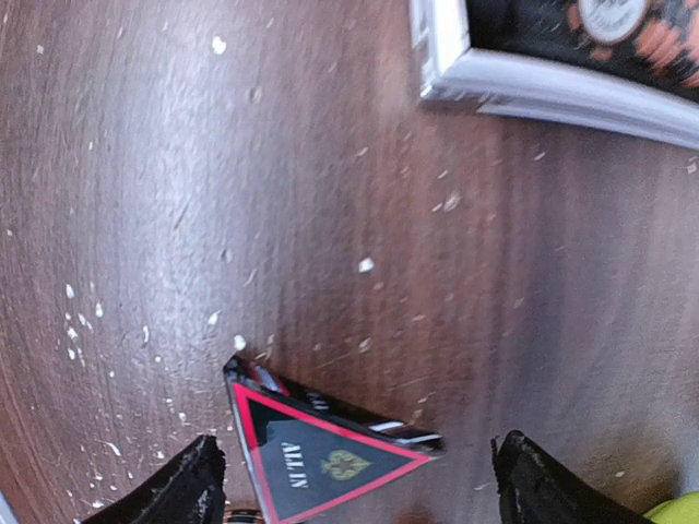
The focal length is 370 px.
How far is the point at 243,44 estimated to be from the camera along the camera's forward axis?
85 mm

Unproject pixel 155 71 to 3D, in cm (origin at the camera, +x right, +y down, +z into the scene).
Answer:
(-5.6, -5.3, 8.5)

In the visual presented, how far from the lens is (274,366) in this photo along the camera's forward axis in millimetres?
101

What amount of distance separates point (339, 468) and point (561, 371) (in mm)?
77

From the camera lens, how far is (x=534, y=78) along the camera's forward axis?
58 millimetres

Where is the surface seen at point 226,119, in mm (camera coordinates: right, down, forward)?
(-34, -37, 88)

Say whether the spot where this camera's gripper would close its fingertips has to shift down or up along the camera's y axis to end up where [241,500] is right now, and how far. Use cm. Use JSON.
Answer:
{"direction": "down", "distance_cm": 3.3}

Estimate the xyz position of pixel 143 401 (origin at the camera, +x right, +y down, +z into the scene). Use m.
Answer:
(-0.070, 0.047, 0.103)

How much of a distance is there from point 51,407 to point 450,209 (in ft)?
0.528

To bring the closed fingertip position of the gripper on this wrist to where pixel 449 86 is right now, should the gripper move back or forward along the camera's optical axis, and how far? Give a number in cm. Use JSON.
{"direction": "back", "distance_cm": 2.7}

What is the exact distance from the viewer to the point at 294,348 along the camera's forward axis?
0.100 meters

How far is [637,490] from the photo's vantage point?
0.395 ft

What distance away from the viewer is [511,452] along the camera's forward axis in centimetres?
8.3

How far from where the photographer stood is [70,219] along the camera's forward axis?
0.091 meters

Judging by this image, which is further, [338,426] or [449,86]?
[338,426]

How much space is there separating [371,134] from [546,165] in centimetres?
5.0

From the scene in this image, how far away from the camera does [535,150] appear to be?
3.62 inches

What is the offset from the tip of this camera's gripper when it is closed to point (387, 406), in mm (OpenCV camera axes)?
(8, -11, 12)

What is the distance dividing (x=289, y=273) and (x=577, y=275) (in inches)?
3.33

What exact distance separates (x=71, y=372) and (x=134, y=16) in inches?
4.71

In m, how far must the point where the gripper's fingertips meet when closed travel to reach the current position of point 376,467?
0.011

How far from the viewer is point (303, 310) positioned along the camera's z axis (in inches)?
3.86

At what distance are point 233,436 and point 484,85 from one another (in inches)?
4.63

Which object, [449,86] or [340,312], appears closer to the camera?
[449,86]

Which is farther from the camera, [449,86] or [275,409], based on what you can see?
[275,409]
